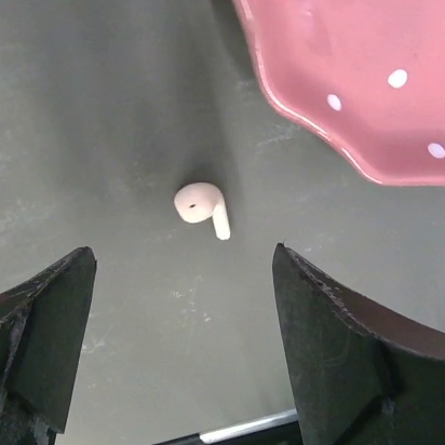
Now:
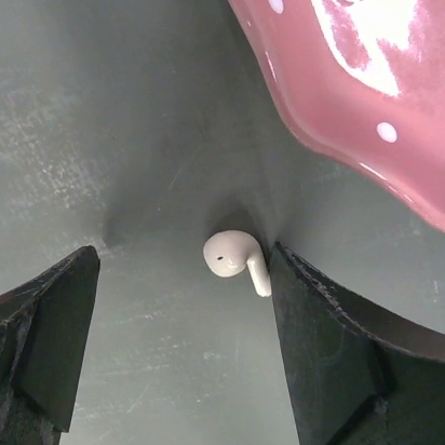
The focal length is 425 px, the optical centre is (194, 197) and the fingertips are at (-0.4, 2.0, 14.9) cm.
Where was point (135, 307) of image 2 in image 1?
[104, 254]
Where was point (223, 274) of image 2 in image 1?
[192, 221]
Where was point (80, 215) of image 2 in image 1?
[60, 168]
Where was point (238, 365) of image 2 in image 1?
[197, 301]
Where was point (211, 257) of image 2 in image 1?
[183, 206]
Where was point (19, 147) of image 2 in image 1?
[3, 103]
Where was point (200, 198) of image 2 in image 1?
[174, 153]
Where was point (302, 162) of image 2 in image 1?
[260, 124]
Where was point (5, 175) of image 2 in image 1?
out of view
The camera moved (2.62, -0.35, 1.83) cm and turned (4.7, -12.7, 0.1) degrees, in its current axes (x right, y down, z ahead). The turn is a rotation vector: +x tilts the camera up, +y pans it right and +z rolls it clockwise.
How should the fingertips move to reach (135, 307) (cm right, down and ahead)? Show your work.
Same point in image 1: (104, 254)
Lens distortion: small
Corrected for the turn = (104, 254) rotated by (-4.7, 12.7, -0.1) degrees = (199, 289)
Shift in x = 199 - 135 = 64 px
Pixels from centre = 199 - 194 = 5 px
Depth = (focal length × move right - pixels from centre × move ahead) / shift = (425 × 2.62 - 5 × 1.83) / 64 = (1113.5 - 9.15) / 64 = 1104.35 / 64 = 17.3 cm
Right of the camera = (x - centre x) × depth / focal length = (135 - 194) × 17.3 / 425 = -2.4 cm
Down from the camera = (y - centre y) × depth / focal length = (307 - 197) × 17.3 / 425 = 4.5 cm
Offset = (right, down, depth) - fingertips = (-2.4, 4.5, 17.3) - (-0.4, 2.0, 14.9) = (-2.0, 2.5, 2.4) cm
Between the fingers? no
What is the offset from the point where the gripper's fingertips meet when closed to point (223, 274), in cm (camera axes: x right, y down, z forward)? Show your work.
Same point in image 1: (192, 221)
Lens distortion: small
Corrected for the turn = (192, 221) rotated by (-4.7, 12.7, -0.1) degrees = (288, 257)
Shift in x = 288 - 223 = 65 px
Pixels from centre = 288 - 194 = 94 px
Depth = (focal length × move right - pixels from centre × move ahead) / shift = (425 × 2.62 - 94 × 1.83) / 65 = (1113.5 - 172.02) / 65 = 941.48 / 65 = 14.5 cm
Right of the camera = (x - centre x) × depth / focal length = (223 - 194) × 14.5 / 425 = 1.0 cm
Down from the camera = (y - centre y) × depth / focal length = (274 - 197) × 14.5 / 425 = 2.6 cm
Offset = (right, down, depth) - fingertips = (1.0, 2.6, 14.5) - (-0.4, 2.0, 14.9) = (1.4, 0.6, -0.4) cm
Between the fingers? yes
